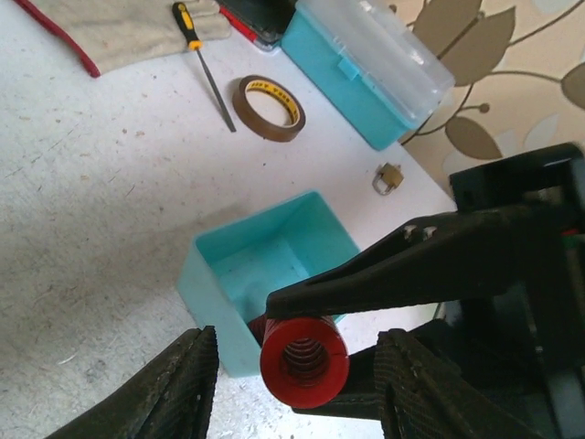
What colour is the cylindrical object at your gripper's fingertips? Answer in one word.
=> Red
Check which of the tape roll @ (266, 107) and pixel (56, 384) is farther from the camera.
=> The tape roll @ (266, 107), it's more distant.
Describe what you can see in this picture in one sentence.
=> A black gripper has a red, hollow cylindrical object at its fingertips above an open teal bin on a speckled white surface, with a screwdriver, a roll of brown tape, a small padlock, a glove and a lidded teal container nearby.
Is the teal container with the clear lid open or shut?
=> The teal container's clear lid is shut.
